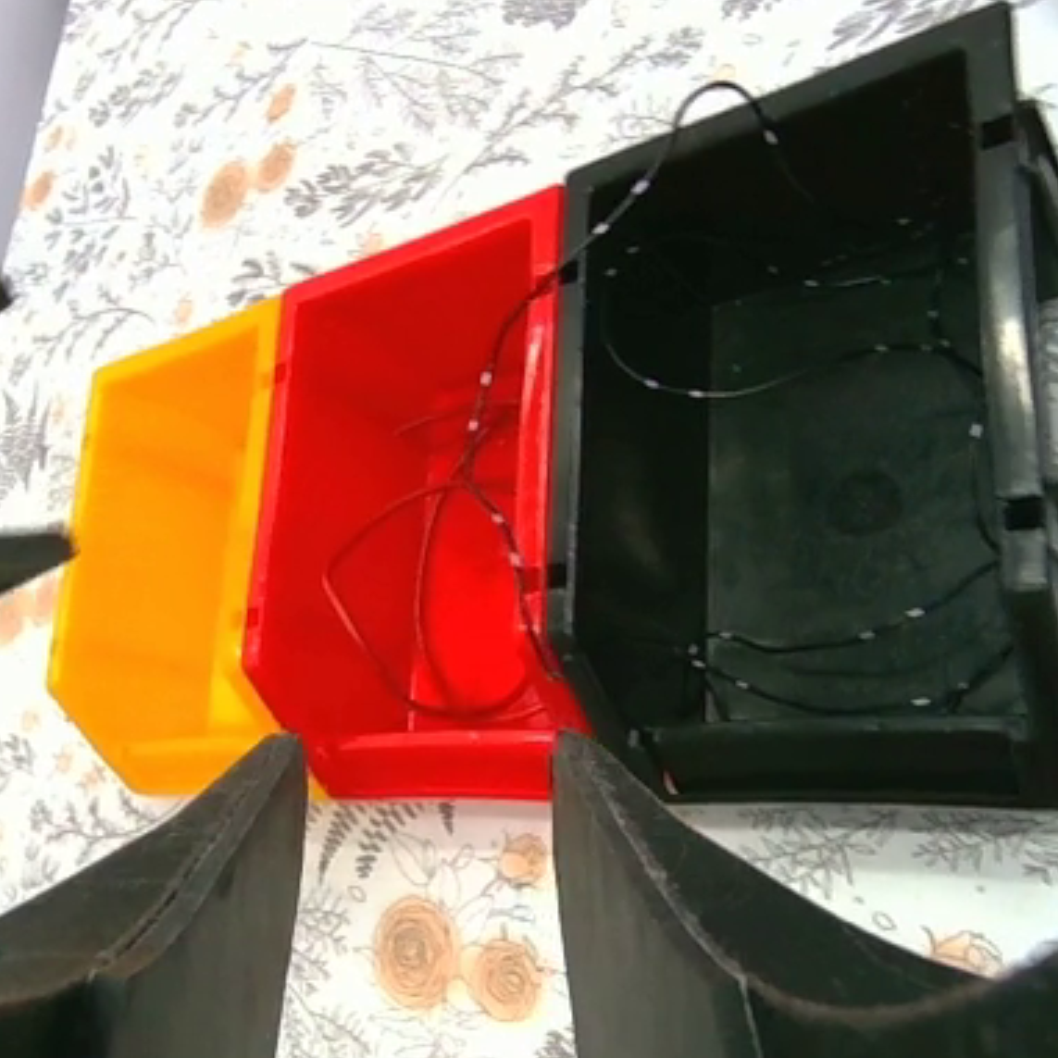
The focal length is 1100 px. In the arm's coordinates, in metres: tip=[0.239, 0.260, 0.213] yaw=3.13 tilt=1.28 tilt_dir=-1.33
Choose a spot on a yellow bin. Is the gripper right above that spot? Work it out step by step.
Yellow bin: at (148, 631)
Going straight down, the gripper lands at: (911, 868)
Gap right in the picture ≈ -0.287 m
Gap up in the picture ≈ 0.115 m
Picture right, in the arm's axes = (cos(yaw), sin(yaw)) = (cos(3.13), sin(3.13)) = (-1.000, 0.012)
Picture up, in the arm's axes = (-sin(yaw), cos(yaw)) = (-0.012, -1.000)
Move = gap right * picture right + gap up * picture up = -0.287 * (-1.000, 0.012) + 0.115 * (-0.012, -1.000) = (0.286, -0.118) m
New position = tip + move = (0.239, 0.260) + (0.286, -0.118) = (0.525, 0.142) m
Length of the move = sqrt(0.286^2 + (-0.118)^2) = 0.309 m
Lined up (within 0.02 m)? 0.309 >= 0.02, so no
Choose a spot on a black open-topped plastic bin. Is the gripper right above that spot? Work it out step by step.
Black open-topped plastic bin: at (820, 570)
Going straight down, the gripper lands at: (911, 868)
Gap right in the picture ≈ -0.013 m
Gap up in the picture ≈ 0.087 m
Picture right, in the arm's axes = (cos(yaw), sin(yaw)) = (cos(3.13), sin(3.13)) = (-1.000, 0.012)
Picture up, in the arm's axes = (-sin(yaw), cos(yaw)) = (-0.012, -1.000)
Move = gap right * picture right + gap up * picture up = -0.013 * (-1.000, 0.012) + 0.087 * (-0.012, -1.000) = (0.012, -0.087) m
New position = tip + move = (0.239, 0.260) + (0.012, -0.087) = (0.251, 0.173) m
Length of the move = sqrt(0.012^2 + (-0.087)^2) = 0.088 m
Lined up (within 0.02 m)? 0.088 >= 0.02, so no
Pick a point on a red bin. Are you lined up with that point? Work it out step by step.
Red bin: at (395, 623)
Going straight down, the gripper lands at: (911, 868)
Gap right in the picture ≈ -0.169 m
Gap up in the picture ≈ 0.100 m
Picture right, in the arm's axes = (cos(yaw), sin(yaw)) = (cos(3.13), sin(3.13)) = (-1.000, 0.012)
Picture up, in the arm's axes = (-sin(yaw), cos(yaw)) = (-0.012, -1.000)
Move = gap right * picture right + gap up * picture up = -0.169 * (-1.000, 0.012) + 0.100 * (-0.012, -1.000) = (0.168, -0.102) m
New position = tip + move = (0.239, 0.260) + (0.168, -0.102) = (0.407, 0.158) m
Length of the move = sqrt(0.168^2 + (-0.102)^2) = 0.197 m
Lined up (within 0.02 m)? 0.197 >= 0.02, so no
